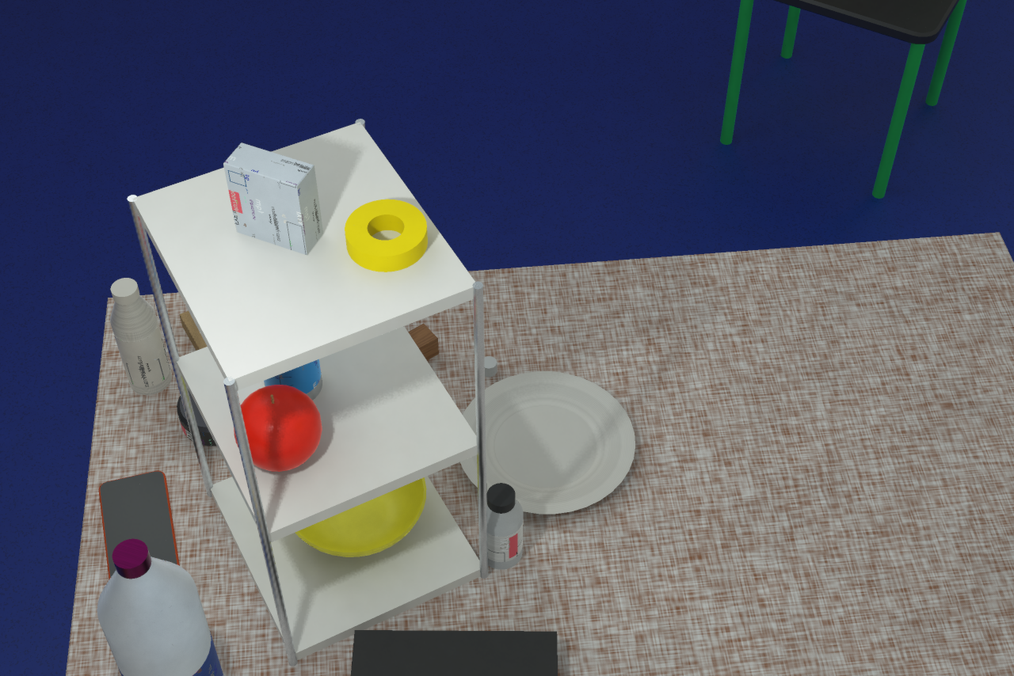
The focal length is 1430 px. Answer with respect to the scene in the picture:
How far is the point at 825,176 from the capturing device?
3323 mm

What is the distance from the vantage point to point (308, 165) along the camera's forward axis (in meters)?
1.19

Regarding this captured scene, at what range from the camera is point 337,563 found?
5.082ft

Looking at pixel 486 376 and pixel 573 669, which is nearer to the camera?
pixel 573 669

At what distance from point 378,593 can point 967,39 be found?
2.73 meters

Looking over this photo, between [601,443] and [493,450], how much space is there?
126 millimetres

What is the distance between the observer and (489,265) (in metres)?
3.13

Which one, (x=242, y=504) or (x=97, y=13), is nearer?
(x=242, y=504)

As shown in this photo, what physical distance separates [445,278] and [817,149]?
7.676 ft

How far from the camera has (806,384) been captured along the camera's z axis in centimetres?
173.6

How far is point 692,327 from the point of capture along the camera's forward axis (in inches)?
70.77

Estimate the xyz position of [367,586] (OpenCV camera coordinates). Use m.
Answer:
(-0.150, 0.266, 1.531)

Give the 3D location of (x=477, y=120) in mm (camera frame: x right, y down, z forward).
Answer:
(-72, -526, 3454)

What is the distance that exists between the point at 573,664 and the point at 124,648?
0.47 m

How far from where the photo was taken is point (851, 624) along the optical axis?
151.7cm

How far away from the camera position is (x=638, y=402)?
5.633ft

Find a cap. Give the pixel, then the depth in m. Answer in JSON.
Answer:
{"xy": [490, 366], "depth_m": 1.732}

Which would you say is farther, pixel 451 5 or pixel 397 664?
pixel 451 5
